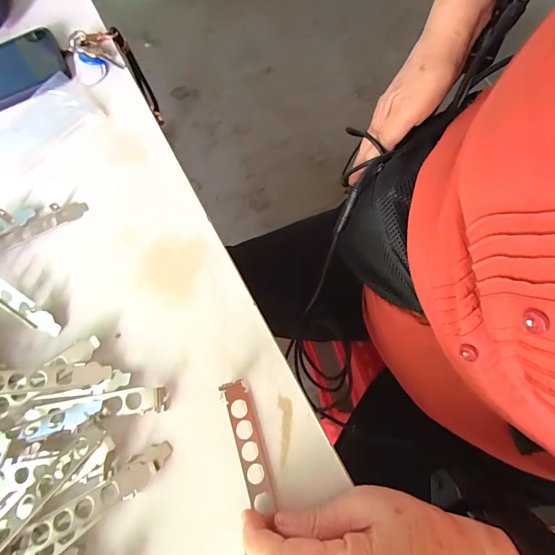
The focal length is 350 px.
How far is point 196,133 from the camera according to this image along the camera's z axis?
1182 mm

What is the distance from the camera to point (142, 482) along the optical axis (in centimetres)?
25.4

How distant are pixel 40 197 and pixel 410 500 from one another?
39.7cm

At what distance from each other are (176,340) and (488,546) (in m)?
0.254

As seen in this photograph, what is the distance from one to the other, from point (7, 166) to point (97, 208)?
0.339 ft

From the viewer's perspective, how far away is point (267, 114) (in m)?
1.204

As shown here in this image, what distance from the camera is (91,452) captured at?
25.5 cm

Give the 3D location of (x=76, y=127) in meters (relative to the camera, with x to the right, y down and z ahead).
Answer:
(-0.203, -0.152, 0.350)

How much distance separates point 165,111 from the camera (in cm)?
118.0

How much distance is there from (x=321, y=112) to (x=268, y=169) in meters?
0.261

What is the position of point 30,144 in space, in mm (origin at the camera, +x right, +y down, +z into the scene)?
(-246, -132, 344)

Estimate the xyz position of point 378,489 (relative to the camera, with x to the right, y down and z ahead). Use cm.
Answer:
(6.8, 14.4, 23.4)

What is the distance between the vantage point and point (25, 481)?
25.5cm

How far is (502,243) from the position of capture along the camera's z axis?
0.615 ft

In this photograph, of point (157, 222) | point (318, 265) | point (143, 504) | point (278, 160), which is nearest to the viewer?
point (143, 504)

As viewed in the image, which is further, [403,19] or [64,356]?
[403,19]

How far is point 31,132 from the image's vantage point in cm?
34.8

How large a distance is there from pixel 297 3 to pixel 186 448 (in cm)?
178.6

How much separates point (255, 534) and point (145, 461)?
9.8 cm

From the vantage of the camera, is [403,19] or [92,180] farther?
[403,19]

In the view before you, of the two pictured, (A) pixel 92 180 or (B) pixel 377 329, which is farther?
(B) pixel 377 329

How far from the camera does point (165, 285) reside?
30.6 cm

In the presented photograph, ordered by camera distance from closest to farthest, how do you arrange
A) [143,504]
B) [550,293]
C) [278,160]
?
1. [550,293]
2. [143,504]
3. [278,160]
